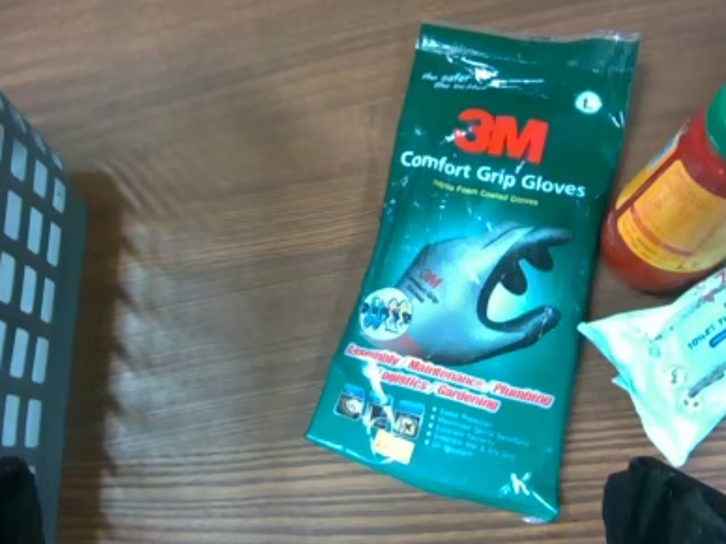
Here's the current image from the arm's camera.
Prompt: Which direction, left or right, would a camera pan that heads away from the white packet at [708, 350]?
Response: left

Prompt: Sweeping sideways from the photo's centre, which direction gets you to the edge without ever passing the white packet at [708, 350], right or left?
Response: left

